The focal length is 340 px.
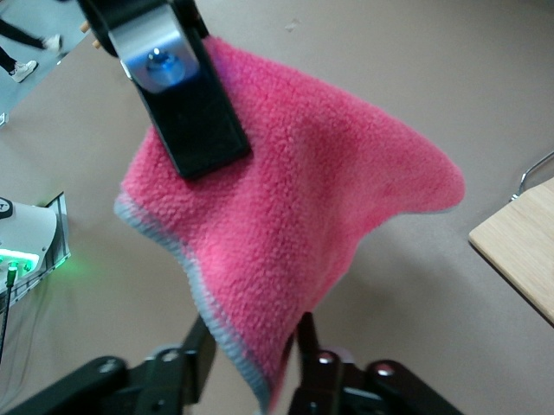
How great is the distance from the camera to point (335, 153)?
13.2cm

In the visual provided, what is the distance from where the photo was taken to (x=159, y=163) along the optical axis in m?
0.11

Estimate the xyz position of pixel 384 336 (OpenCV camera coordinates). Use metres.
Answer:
(0.120, 0.145, 0.377)

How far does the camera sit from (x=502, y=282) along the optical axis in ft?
1.14

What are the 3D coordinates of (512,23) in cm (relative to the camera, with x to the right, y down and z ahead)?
(31.8, -25.2, 45.2)

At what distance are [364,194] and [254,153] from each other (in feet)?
0.22

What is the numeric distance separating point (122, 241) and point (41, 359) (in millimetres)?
258

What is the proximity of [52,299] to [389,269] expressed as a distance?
25.55 inches

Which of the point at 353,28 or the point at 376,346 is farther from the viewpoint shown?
the point at 353,28

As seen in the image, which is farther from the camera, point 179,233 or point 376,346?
point 376,346

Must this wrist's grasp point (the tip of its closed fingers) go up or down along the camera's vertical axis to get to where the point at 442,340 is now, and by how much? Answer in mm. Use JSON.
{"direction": "down", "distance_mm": 80}

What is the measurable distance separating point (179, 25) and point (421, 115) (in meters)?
0.43

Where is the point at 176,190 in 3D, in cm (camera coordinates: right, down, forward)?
(-3.4, -0.6, 10.9)

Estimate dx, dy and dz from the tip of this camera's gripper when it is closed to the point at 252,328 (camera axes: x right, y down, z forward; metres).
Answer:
(0.002, -0.022, -0.060)

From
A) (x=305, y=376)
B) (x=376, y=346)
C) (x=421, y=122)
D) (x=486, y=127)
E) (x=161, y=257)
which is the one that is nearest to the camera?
(x=305, y=376)

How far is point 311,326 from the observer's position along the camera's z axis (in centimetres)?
14.3

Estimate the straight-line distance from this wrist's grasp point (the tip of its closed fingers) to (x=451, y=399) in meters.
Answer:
0.28

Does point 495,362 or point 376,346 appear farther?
point 376,346

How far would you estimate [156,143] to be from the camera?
0.11 m

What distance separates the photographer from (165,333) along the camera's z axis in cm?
51.1

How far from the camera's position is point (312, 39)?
0.61m

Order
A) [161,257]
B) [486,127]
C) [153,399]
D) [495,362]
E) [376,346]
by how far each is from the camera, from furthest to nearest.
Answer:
[161,257], [486,127], [376,346], [495,362], [153,399]

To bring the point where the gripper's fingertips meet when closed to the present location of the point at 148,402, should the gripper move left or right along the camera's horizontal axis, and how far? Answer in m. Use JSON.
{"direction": "left", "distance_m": 0.023}

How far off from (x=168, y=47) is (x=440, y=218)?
381 millimetres

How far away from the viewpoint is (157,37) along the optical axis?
9.7 centimetres

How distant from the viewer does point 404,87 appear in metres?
0.49
